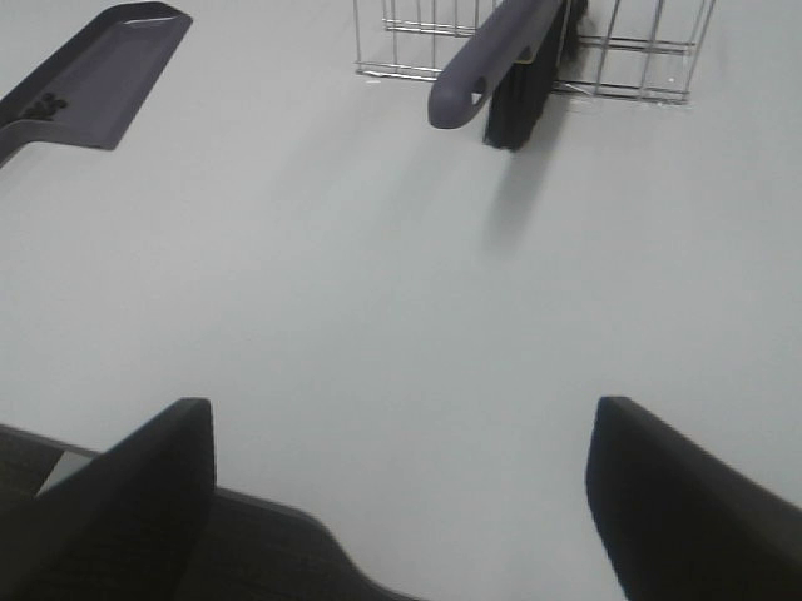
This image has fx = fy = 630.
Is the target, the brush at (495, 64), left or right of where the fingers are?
Right.
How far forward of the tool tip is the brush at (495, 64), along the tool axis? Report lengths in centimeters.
Approximately 28.5 cm.
